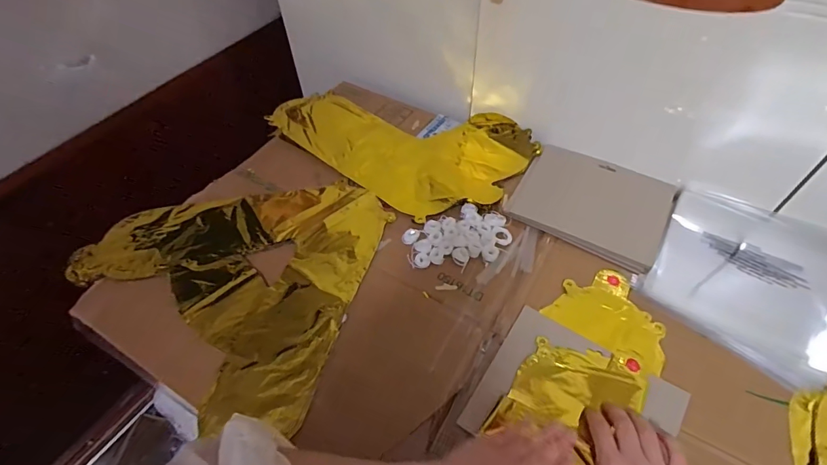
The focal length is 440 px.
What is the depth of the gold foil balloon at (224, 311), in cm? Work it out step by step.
Endpoints: (65, 270), (368, 270)
Actual size ≈ 39.2 cm
Size in pixels = 368 - 65 = 303 px
Depth = focal length * actual size / size in pixels = 440 * 39.2 / 303 = 56.9 cm
